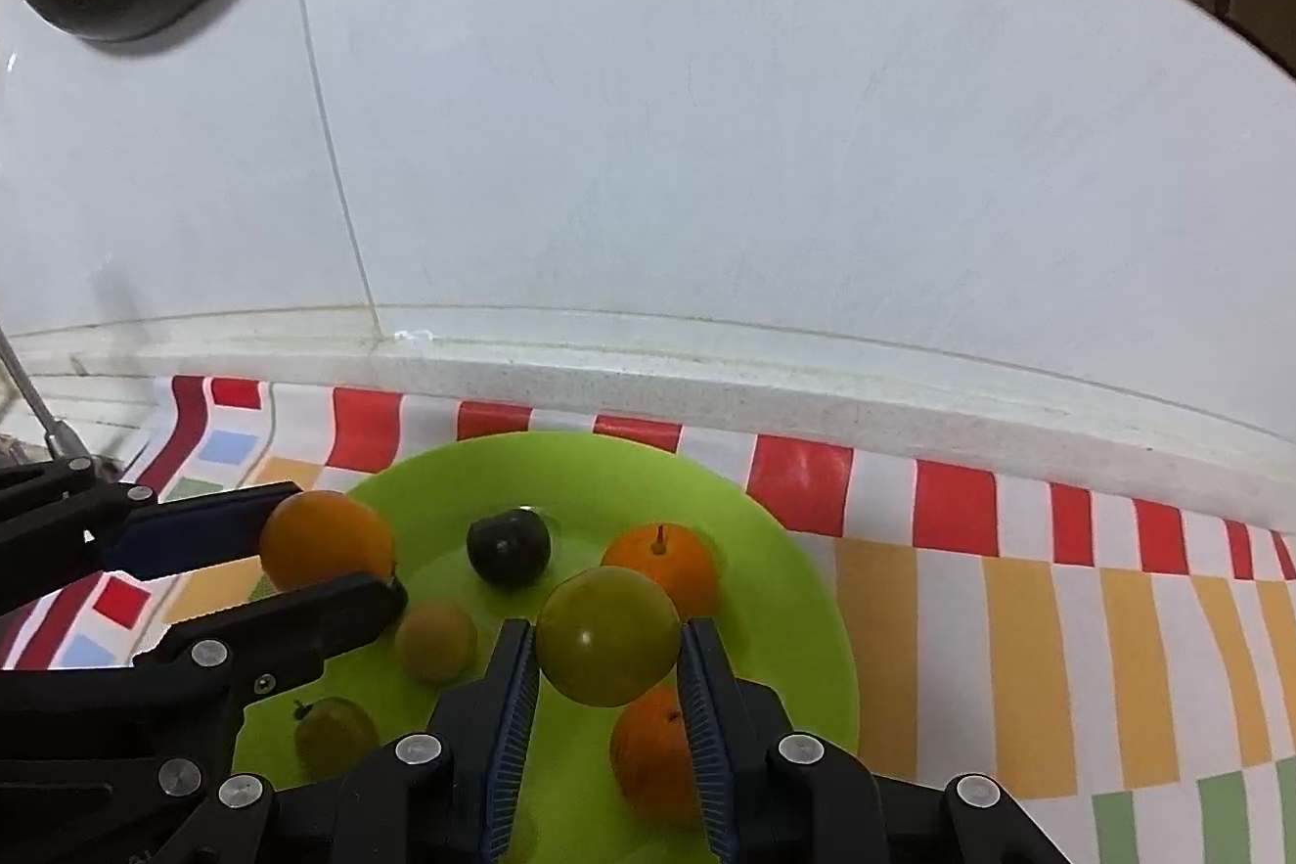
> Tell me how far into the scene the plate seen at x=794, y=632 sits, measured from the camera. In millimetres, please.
189 mm.
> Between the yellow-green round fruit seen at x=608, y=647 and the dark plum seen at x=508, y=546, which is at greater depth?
The dark plum.
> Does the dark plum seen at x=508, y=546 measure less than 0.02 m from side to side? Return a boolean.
False
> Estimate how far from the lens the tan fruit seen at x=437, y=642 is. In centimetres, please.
18.9 cm.
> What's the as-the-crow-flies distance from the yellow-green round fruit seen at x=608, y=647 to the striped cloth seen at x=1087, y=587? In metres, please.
0.235 m.
